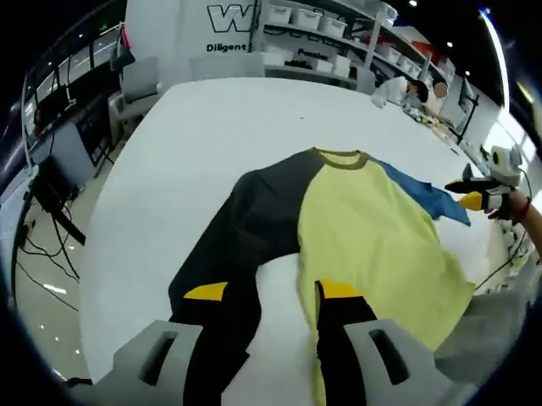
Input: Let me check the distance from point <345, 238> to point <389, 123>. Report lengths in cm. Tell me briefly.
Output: About 34.9 cm.
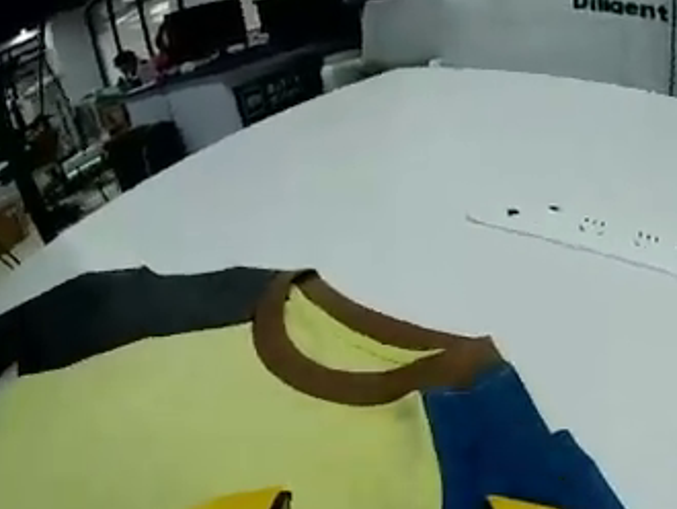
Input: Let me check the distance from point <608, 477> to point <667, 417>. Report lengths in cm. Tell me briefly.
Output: About 4.9 cm.
